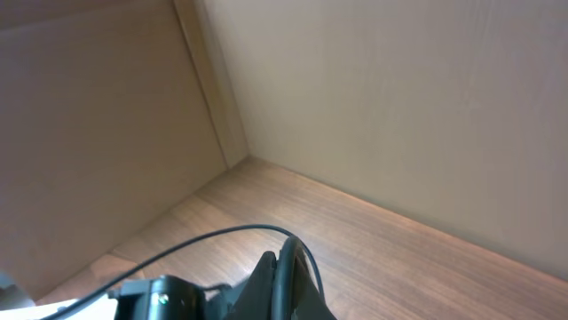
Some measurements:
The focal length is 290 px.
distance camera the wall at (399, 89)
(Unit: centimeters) Roughly 59.8 cm.
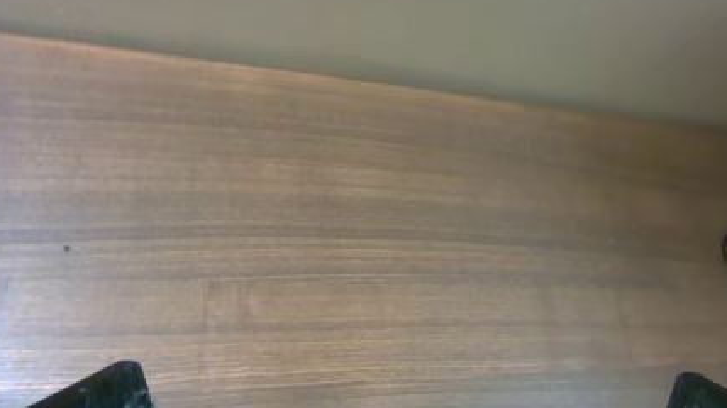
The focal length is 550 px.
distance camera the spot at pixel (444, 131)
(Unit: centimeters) Roughly 72.0 cm.
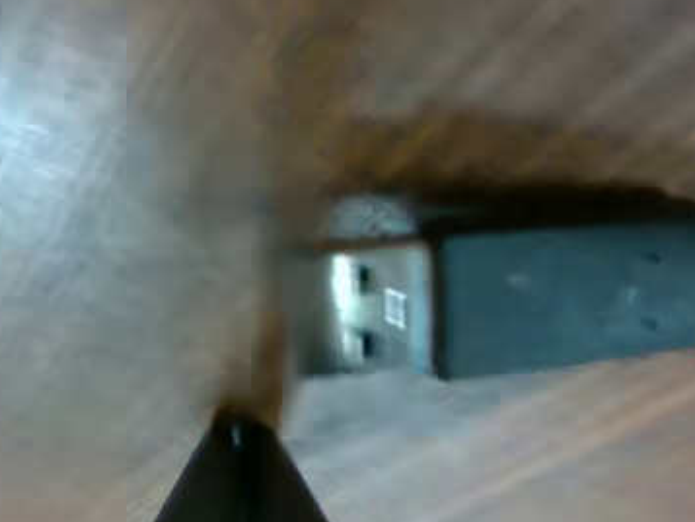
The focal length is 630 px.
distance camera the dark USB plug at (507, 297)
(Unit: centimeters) Roughly 6.3 cm.
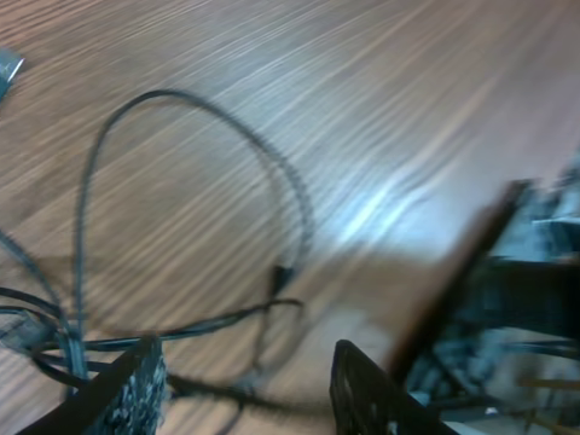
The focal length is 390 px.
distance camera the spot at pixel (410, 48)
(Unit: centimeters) Roughly 37.4 cm.
